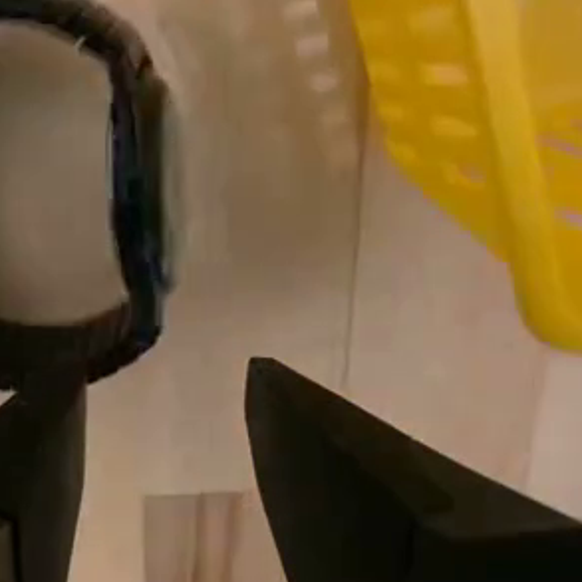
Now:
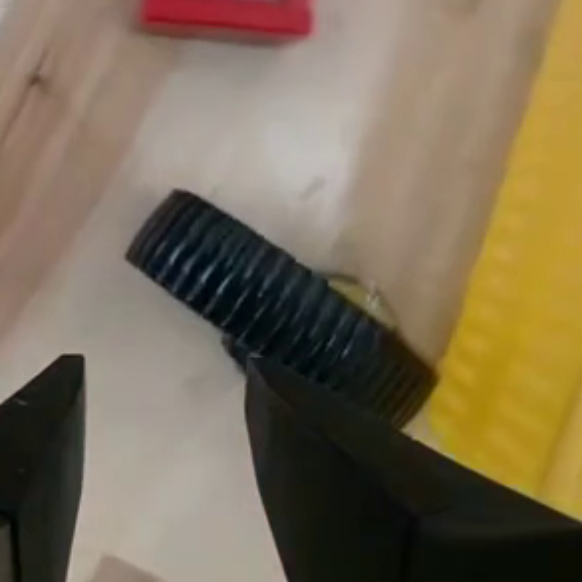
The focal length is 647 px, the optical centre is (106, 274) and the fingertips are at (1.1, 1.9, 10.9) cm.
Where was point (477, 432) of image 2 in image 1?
[434, 166]
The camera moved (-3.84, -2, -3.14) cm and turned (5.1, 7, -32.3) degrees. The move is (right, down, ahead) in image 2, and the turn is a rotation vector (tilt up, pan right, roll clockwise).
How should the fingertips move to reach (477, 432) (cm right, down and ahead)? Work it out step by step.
Match in image 1: (434, 166)
Lens distortion: small
Without the rotation = (434, 166) rotated by (-5.1, -7, 32.3) degrees = (335, 386)
Parallax in x = 335 - 477 = -142 px
Pixels from centre = 335 - 106 = 229 px
Depth = (focal length · move right - pixels from centre · move ahead) / parallax = (647 · (-3.84) - 229 · (-3.14)) / (-142) = (-2484.48 - (-719.06)) / (-142) = -1765.42 / (-142) = 12.4 cm
Right of the camera = (x - centre x) · depth / focal length = (477 - 106) · 12.4 / 647 = 7.1 cm
Down from the camera = (y - centre y) · depth / focal length = (432 - 274) · 12.4 / 647 = 3.0 cm
From the fingertips = (right, down, depth) - fingertips = (7.1, 3.0, 12.4) - (1.1, 1.9, 10.9) = (6.0, 1.1, 1.5) cm
Would closing now pinch that exact spot? no
